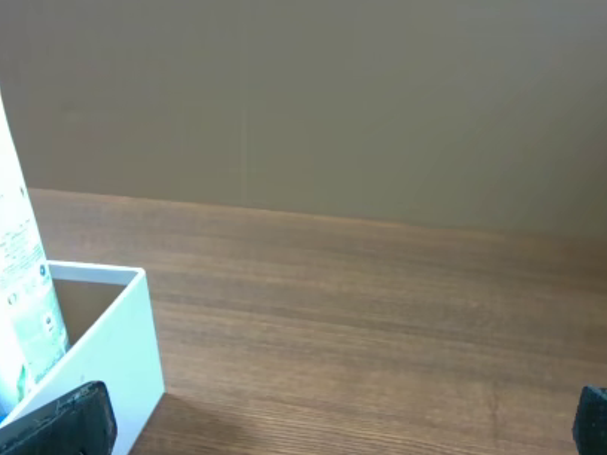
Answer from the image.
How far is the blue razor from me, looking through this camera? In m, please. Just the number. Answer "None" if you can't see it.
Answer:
None
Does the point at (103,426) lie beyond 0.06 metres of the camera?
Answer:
Yep.
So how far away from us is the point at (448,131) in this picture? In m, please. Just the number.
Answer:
0.554
